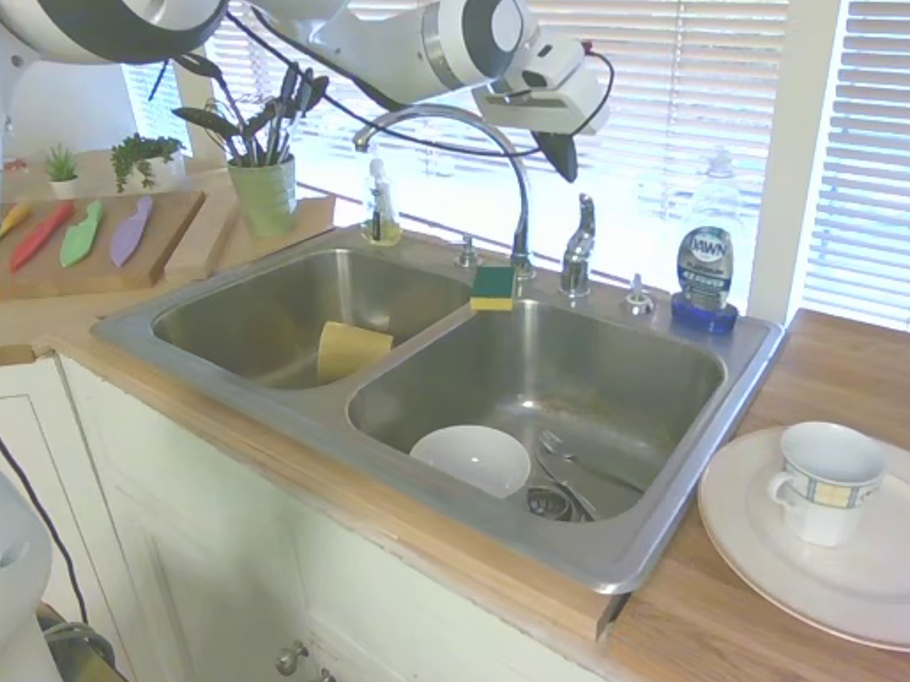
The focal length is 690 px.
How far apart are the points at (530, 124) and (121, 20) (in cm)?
58.4
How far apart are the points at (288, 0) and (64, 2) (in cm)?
19.8
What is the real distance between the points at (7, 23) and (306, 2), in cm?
20.2
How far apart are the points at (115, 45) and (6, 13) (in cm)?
6.6
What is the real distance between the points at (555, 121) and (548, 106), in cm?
1.9
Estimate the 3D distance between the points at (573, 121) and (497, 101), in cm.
12.7
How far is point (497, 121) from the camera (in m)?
0.924
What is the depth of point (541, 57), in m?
0.778
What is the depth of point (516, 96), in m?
0.829
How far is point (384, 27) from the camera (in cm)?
72.6
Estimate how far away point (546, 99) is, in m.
0.820
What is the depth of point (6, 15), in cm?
36.8
